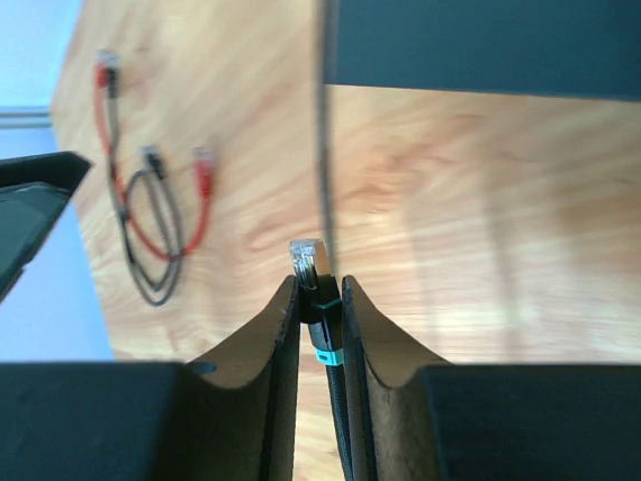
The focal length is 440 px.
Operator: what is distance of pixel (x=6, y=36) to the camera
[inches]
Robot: Around 22.2 inches.
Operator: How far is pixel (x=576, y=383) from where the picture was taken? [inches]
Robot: 1.3 inches.
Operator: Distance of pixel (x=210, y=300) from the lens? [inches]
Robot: Approximately 16.1 inches.
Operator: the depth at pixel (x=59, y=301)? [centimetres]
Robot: 76.6 centimetres.
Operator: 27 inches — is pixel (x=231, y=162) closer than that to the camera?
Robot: yes
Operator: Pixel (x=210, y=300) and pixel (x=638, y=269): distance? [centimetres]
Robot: approx 34.1 centimetres
